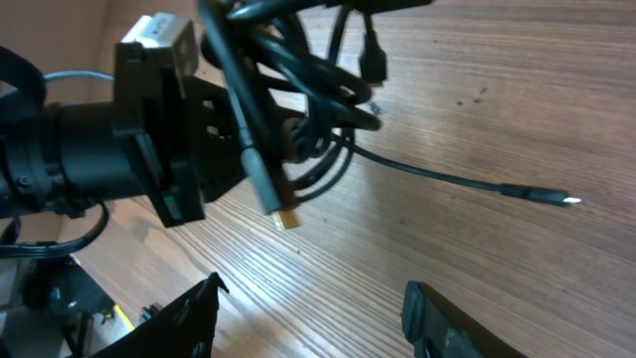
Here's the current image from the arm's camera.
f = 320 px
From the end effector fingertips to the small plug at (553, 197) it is 26 cm.
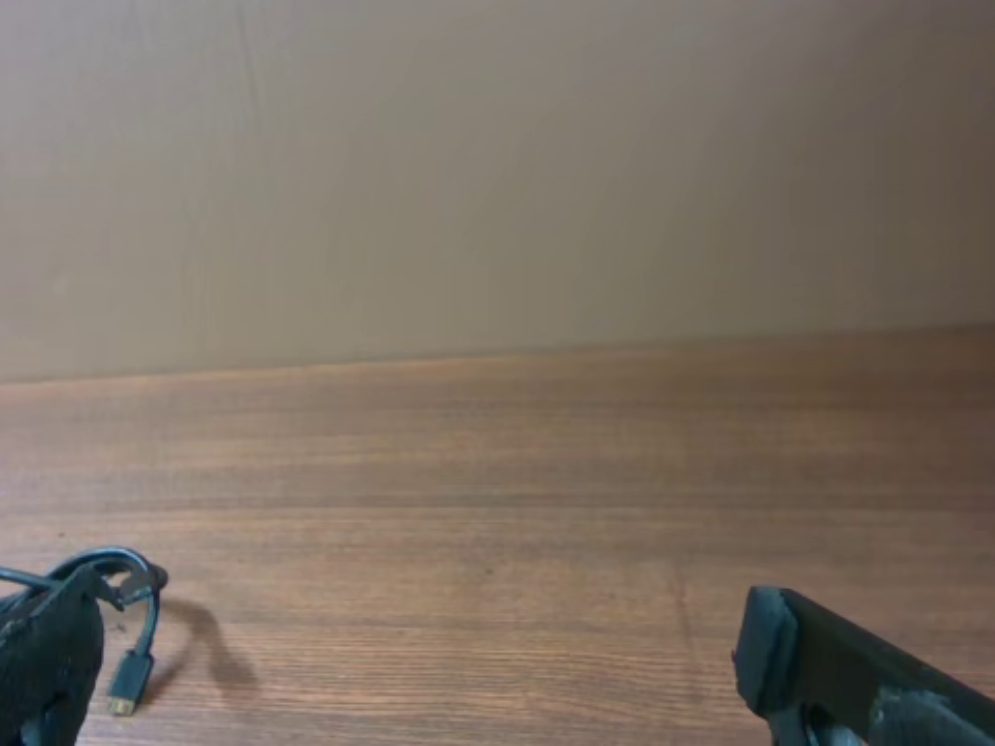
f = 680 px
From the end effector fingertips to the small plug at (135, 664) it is 30 cm.
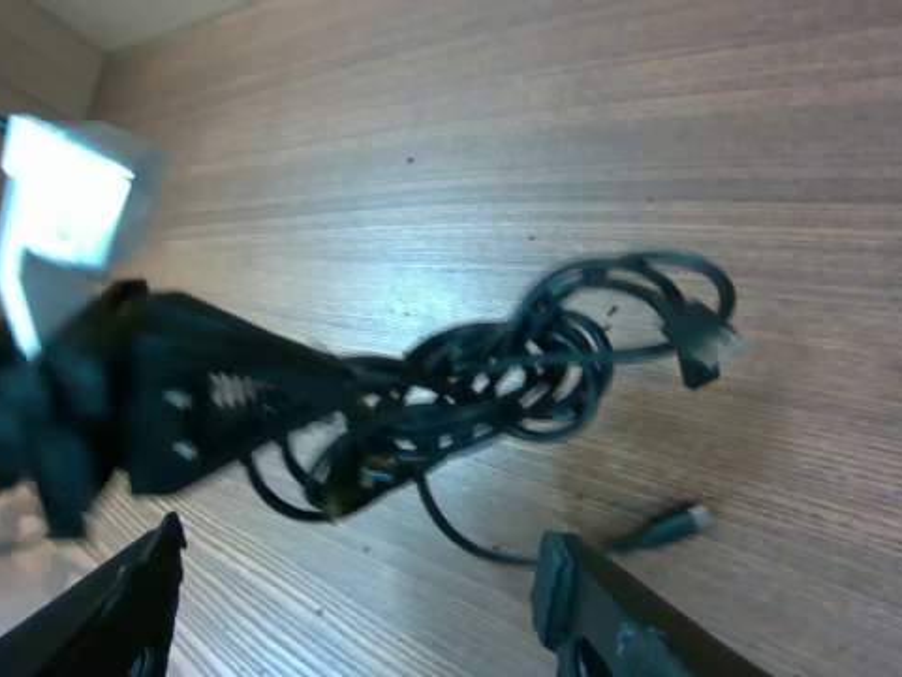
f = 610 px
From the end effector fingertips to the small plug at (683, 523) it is 25 cm.
